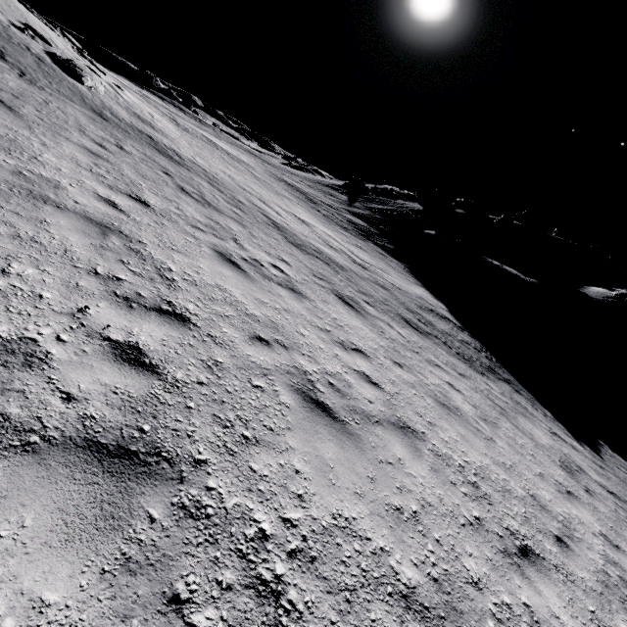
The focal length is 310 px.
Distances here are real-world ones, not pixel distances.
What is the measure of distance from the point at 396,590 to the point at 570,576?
3.66 m

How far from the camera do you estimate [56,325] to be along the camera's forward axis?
3.00 metres

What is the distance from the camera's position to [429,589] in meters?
2.97

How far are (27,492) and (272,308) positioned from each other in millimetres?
4606

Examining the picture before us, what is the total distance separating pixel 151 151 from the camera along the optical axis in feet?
38.0

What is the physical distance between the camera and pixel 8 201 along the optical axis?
4.16 metres

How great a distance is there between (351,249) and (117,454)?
66.9ft

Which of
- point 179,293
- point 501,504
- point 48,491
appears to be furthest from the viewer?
point 501,504

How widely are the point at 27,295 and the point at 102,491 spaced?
7.20 feet

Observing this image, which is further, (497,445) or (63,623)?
(497,445)

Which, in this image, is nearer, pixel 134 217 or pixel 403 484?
pixel 403 484

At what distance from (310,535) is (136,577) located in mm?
1381

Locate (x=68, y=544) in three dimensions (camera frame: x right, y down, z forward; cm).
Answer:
(-143, 134, 182)

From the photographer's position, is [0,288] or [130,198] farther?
[130,198]

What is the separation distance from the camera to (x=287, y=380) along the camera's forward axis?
14.6 feet

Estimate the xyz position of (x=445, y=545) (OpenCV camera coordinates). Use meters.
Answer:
(1.50, 2.64, 3.57)

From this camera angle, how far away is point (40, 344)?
2.75m

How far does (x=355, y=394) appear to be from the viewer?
207 inches

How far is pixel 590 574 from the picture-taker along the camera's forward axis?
190 inches

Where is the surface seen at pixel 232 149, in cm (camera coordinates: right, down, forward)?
(-983, -1996, 3812)

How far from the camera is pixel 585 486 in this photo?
326 inches

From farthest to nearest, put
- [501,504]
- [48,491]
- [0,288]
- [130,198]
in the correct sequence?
[130,198] > [501,504] > [0,288] > [48,491]

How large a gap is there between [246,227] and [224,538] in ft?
31.1
